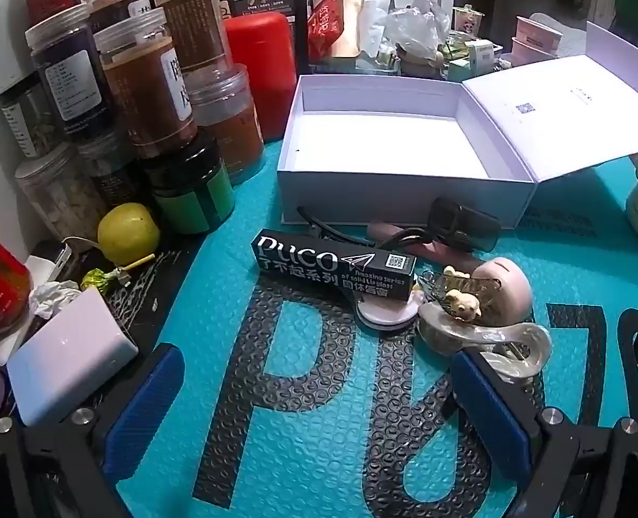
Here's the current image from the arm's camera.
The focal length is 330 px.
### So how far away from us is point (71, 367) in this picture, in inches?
roughly 6.7 inches

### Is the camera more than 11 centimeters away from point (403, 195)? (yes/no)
yes

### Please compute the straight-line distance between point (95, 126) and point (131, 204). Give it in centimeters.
roughly 7.7 centimeters

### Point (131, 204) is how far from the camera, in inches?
roughly 9.6 inches

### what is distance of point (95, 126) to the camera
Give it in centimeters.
roughly 20.7 centimeters

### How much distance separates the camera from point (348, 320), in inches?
roughly 8.8 inches

